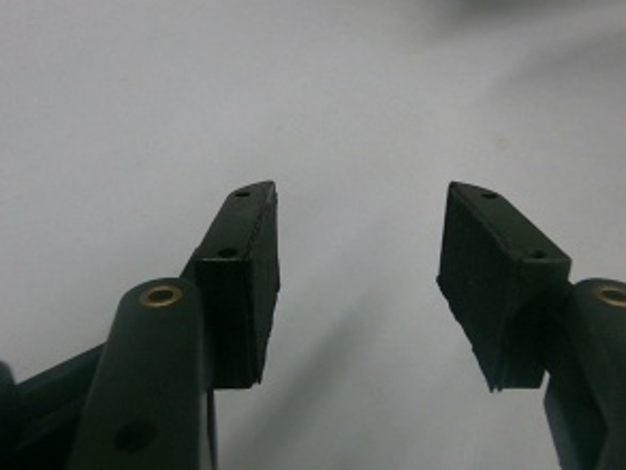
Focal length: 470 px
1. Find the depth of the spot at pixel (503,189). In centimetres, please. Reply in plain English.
Depth: 17.4 centimeters.
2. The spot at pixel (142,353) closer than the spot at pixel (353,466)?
Yes.
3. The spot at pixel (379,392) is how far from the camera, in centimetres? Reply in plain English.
Its depth is about 13.1 centimeters.
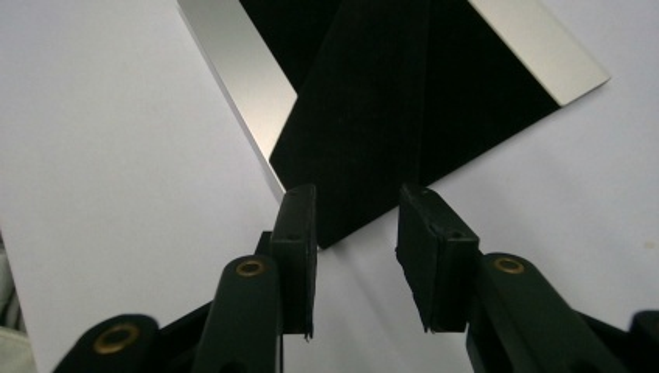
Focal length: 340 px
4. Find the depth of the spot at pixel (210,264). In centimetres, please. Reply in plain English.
Depth: 15.2 centimeters.
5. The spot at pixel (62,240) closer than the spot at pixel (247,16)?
Yes.
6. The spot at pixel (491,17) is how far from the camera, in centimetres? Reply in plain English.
Its depth is about 17.3 centimeters.
